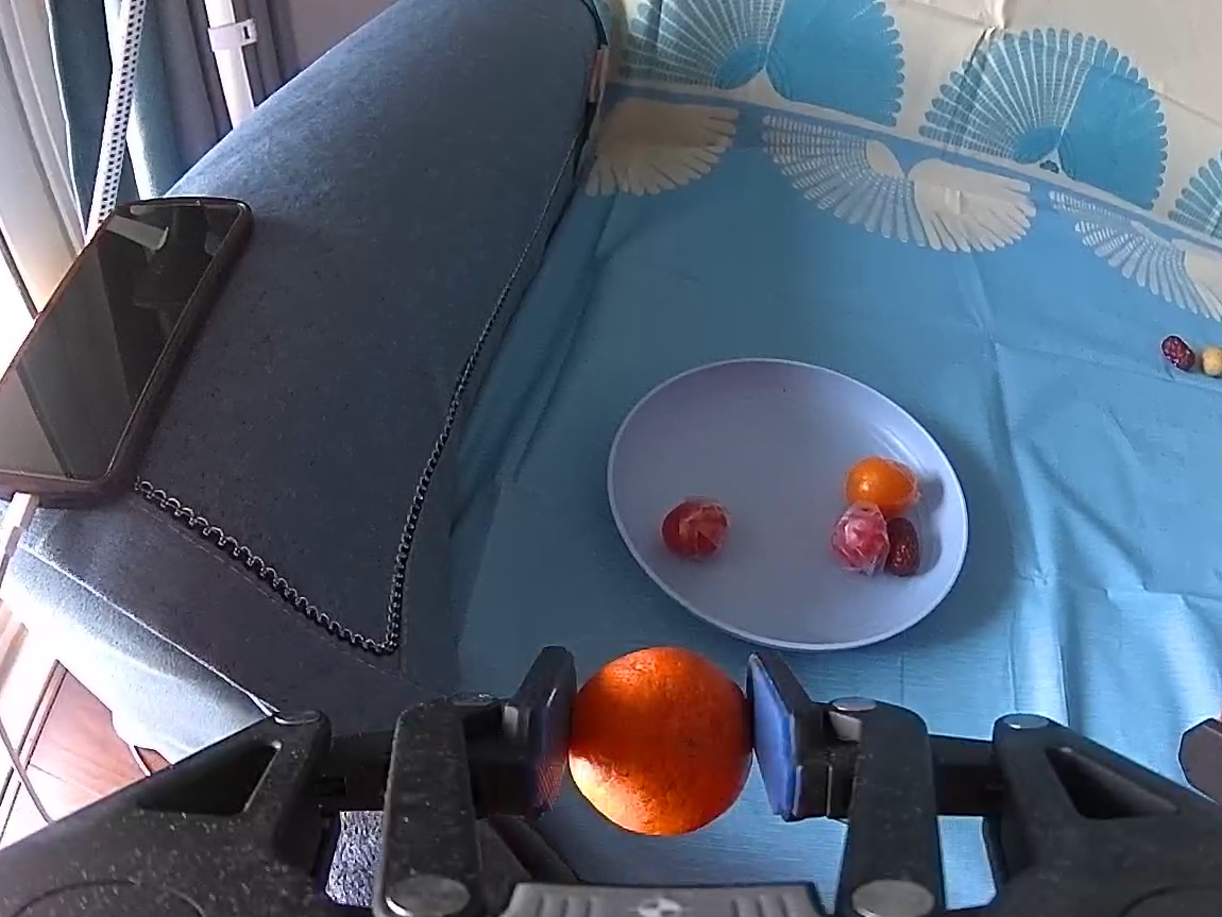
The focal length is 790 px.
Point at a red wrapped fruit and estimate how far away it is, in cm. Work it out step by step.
Pixel: (694, 527)
Edges: (661, 528), (728, 528)
Apparent size = 728 - 661 = 67 px
True size ≈ 3.3 cm
Distance = focal length · true size / apparent size = 790 · 3.3 / 67 = 38.9 cm
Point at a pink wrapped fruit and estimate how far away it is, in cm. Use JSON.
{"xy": [858, 539], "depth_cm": 38.9}
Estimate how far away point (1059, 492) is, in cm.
45.7
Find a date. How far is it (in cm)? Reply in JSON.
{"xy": [1177, 352], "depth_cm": 54.5}
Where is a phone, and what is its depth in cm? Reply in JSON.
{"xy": [109, 345], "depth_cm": 23.9}
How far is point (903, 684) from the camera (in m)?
0.37
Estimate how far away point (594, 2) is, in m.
0.62
